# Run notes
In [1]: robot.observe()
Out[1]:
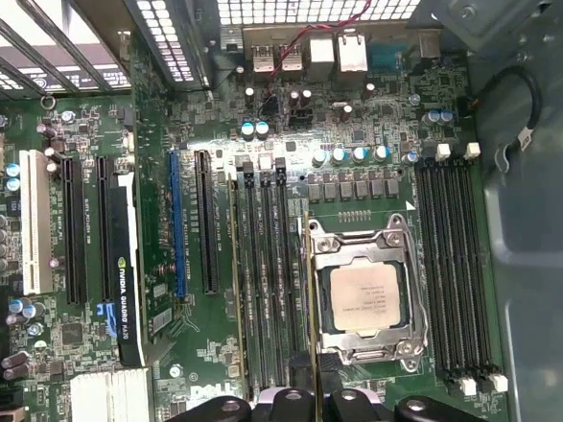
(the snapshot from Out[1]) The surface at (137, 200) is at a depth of 175 mm.
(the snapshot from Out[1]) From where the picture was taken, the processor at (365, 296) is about 237 mm away.
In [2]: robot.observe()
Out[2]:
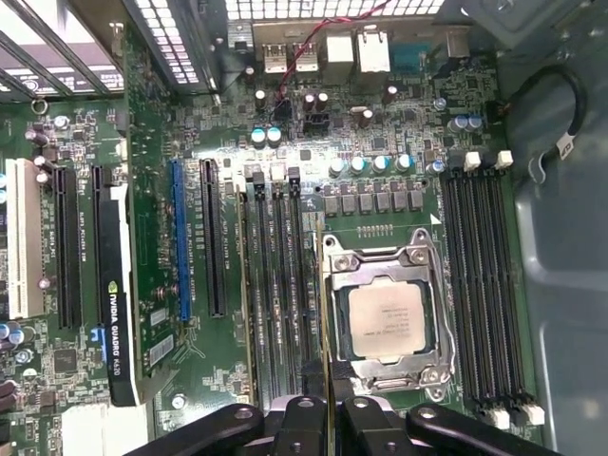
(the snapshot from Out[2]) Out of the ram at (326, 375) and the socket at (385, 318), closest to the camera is the ram.
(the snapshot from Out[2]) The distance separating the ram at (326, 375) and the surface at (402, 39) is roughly 189 mm.
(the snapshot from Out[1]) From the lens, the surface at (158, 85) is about 222 mm away.
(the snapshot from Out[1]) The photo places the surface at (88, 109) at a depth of 250 mm.
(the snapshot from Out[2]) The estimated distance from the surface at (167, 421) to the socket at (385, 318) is 136 mm.
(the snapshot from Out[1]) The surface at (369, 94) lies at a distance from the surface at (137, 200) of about 165 mm.
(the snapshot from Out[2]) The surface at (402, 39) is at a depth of 218 mm.
